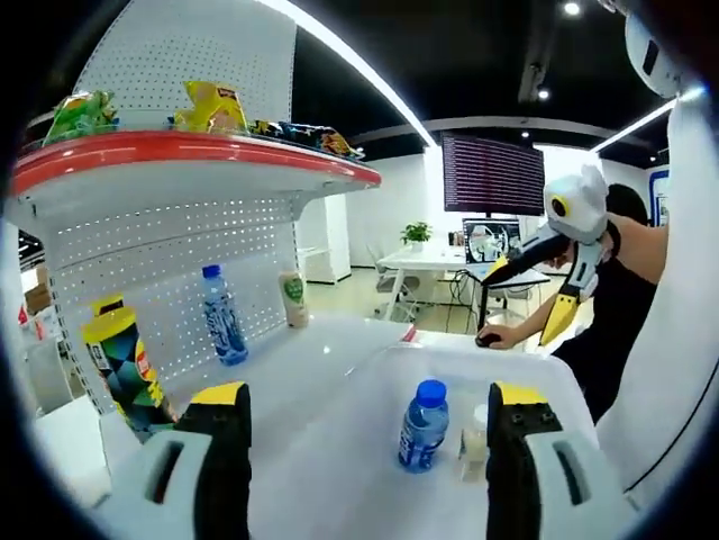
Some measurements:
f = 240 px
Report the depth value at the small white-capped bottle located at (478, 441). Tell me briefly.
The camera is 23.7 cm from the small white-capped bottle located at (478, 441).
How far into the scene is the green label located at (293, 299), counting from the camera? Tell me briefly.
Roughly 57.8 cm from the viewpoint.
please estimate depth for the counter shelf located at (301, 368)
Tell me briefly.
I'd estimate 41.5 cm.
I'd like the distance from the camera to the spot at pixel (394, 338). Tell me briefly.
51.5 cm or so.
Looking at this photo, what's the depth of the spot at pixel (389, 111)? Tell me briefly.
Approximately 316.0 cm.
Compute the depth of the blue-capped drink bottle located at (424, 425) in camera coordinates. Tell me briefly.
26.6 cm.
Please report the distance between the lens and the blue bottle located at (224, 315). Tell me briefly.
Approximately 39.6 cm.
